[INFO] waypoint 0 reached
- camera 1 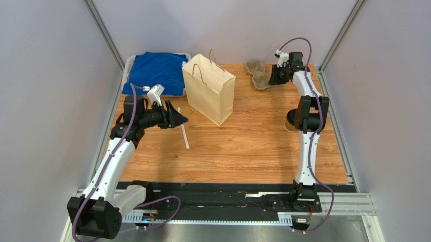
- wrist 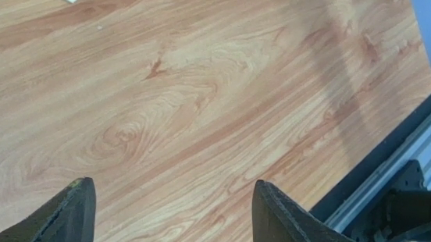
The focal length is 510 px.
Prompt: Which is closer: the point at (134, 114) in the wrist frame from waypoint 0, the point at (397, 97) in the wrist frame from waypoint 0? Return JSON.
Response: {"answer": "point at (134, 114) in the wrist frame from waypoint 0"}

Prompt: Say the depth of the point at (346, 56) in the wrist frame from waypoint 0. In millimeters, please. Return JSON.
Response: {"answer_mm": 636}

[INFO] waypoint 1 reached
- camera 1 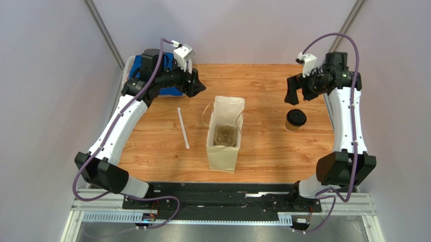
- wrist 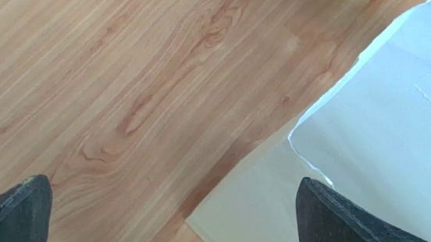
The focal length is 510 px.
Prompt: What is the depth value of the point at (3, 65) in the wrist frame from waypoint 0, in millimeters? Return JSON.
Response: {"answer_mm": 333}

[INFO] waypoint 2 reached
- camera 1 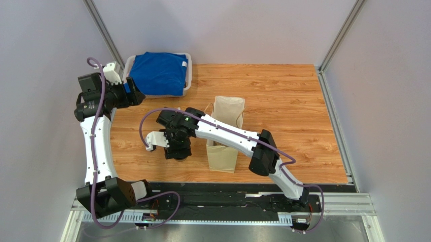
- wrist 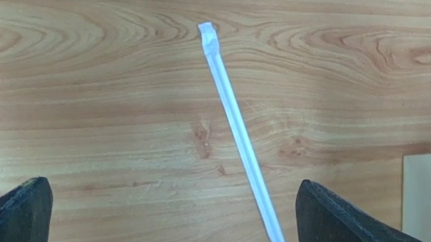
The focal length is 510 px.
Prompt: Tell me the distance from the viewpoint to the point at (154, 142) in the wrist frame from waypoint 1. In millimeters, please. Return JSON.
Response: {"answer_mm": 486}

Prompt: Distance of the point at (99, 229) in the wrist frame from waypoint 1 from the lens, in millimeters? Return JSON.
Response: {"answer_mm": 450}

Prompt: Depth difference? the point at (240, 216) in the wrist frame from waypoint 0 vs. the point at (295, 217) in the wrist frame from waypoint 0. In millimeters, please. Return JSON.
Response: {"answer_mm": 363}

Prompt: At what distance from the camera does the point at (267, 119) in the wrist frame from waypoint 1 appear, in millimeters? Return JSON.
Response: {"answer_mm": 519}

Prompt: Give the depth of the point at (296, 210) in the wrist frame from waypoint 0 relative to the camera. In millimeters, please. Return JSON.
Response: {"answer_mm": 119}

